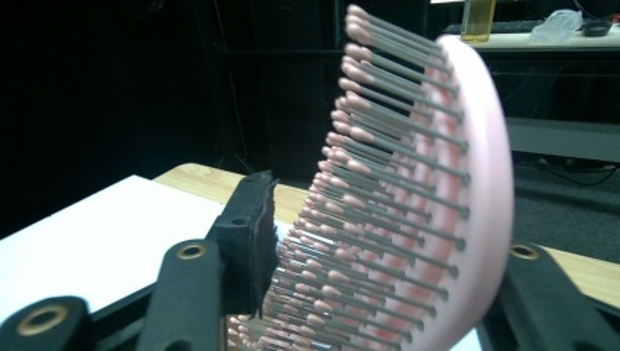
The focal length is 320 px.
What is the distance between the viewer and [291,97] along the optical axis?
1.365m

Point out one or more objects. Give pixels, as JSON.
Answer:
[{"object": "brush", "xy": [408, 204]}]

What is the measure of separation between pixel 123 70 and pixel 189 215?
0.933 m

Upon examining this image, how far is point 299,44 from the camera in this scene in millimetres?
1304

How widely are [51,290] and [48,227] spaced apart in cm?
13.3

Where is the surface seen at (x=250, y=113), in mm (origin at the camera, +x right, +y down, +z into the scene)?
(-251, -266, 1365)

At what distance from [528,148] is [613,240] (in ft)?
1.503

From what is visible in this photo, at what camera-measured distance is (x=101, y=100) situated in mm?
1056

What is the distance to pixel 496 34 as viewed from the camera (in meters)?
1.077

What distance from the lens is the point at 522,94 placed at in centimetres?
146.1

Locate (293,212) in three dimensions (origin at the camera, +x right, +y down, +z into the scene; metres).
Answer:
(-0.021, 0.049, 0.420)

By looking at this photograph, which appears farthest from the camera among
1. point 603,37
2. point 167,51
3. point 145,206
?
point 167,51

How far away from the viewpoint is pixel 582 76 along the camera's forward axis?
4.286ft

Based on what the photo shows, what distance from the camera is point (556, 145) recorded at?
1.308 metres

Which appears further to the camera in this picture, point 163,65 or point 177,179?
point 163,65

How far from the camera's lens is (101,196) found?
1.514 ft

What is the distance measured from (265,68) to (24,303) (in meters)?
1.143

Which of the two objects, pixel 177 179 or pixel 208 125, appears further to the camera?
pixel 208 125
